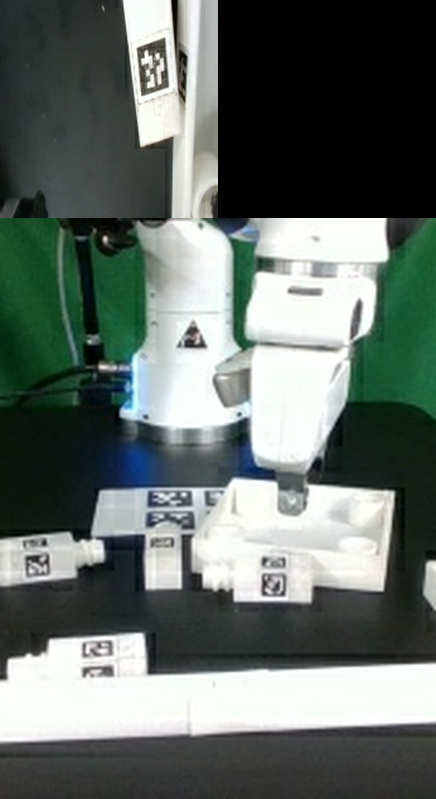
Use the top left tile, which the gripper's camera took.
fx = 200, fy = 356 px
Camera distance of the point at (9, 169)?

~18.9 centimeters

Of the leg at pixel (154, 68) and the point at (216, 115), which sits deeper in the scene?

the point at (216, 115)

Along the viewing direction, how far away is the point at (173, 111)?

~14.1 centimeters

What depth would a depth sensor at the camera report for the point at (144, 170)?

~18.2 centimeters

Is the point at (95, 51) less than 10 centimeters out from the lens? Reply YES or NO.

NO

What depth would a depth sensor at the camera report for the point at (100, 144)?

~18.0 centimeters

Depth reading at the point at (33, 25)?

~16.6 centimeters

From the point at (216, 115), how far is the leg at pixel (154, 68)?

~6.8 centimeters

